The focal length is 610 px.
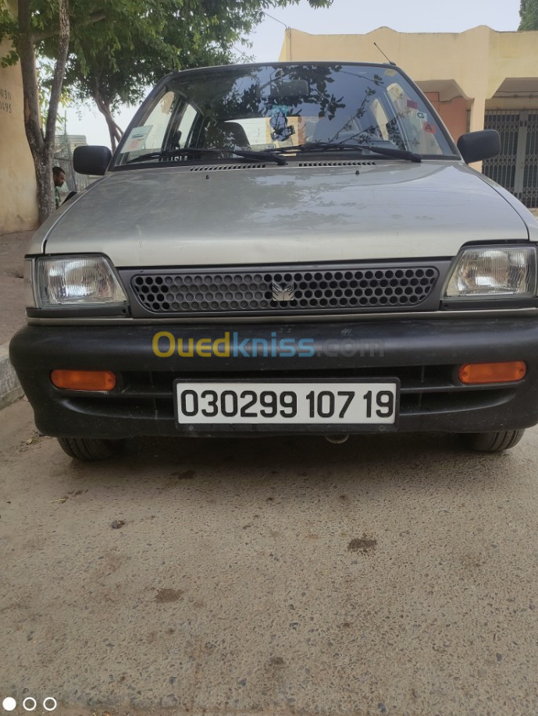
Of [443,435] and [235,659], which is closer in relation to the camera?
[235,659]

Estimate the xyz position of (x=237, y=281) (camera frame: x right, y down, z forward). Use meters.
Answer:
(-0.10, -0.24, 1.90)

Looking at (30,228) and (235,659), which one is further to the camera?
(30,228)

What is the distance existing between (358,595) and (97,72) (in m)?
13.4

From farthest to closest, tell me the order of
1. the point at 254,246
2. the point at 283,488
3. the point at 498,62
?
the point at 498,62
the point at 283,488
the point at 254,246

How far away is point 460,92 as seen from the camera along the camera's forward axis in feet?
50.7

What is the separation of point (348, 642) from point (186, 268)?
115 centimetres

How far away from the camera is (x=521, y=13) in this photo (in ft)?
115

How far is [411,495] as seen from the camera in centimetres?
215

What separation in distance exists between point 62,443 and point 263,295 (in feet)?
3.38

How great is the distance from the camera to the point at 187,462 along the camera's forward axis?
2469 mm

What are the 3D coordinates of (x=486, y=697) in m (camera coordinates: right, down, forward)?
(0.45, 0.71, 1.29)

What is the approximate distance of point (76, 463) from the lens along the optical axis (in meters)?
2.51

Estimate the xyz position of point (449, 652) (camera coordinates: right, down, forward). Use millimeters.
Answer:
(414, 677, 1414)

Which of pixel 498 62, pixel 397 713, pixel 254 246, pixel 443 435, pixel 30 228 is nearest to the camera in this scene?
pixel 397 713

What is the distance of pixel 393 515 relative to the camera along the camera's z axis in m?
2.02

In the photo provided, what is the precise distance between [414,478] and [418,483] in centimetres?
4

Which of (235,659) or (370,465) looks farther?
(370,465)

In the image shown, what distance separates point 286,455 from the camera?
2500 mm

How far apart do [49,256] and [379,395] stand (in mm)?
1168

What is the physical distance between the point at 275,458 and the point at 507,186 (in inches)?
702

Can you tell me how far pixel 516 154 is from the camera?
58.7 feet

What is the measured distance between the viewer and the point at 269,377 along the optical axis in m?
1.93
